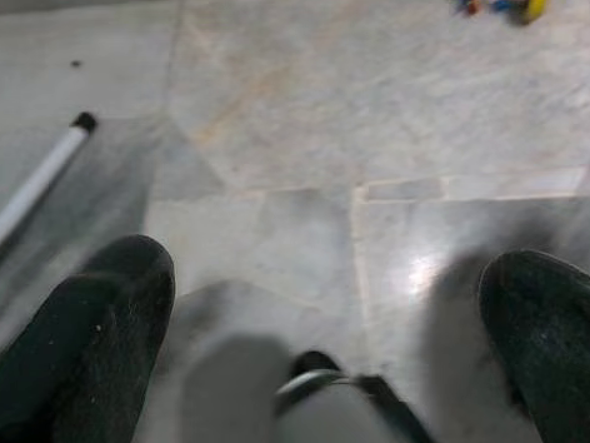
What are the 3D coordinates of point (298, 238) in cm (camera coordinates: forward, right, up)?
(65.7, 0.4, -2.2)

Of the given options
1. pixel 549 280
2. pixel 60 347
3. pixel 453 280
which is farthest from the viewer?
pixel 453 280

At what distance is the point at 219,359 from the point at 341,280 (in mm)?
185

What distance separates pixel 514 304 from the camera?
89 millimetres

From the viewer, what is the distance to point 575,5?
66.5cm

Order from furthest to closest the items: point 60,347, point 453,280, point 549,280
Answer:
point 453,280 > point 549,280 > point 60,347

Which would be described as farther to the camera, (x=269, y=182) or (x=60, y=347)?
(x=269, y=182)

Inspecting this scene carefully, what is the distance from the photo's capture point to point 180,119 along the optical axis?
68.8cm

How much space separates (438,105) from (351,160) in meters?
0.134

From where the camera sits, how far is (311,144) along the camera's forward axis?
0.671 meters

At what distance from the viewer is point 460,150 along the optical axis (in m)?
0.658

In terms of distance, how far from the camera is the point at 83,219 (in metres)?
0.686

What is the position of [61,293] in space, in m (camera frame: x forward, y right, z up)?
(0.072, -0.033, -0.010)

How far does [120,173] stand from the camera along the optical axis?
0.688 meters

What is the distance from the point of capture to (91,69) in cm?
71.7

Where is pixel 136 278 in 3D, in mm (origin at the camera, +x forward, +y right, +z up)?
(81, -25, -9)

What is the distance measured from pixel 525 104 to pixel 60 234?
25.32 inches

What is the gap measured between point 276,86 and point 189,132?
13.2 cm

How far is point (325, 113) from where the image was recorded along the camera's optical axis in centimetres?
67.4

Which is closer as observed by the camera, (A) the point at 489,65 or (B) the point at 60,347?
(B) the point at 60,347

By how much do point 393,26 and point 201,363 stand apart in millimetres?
507

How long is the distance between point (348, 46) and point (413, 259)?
0.967ft
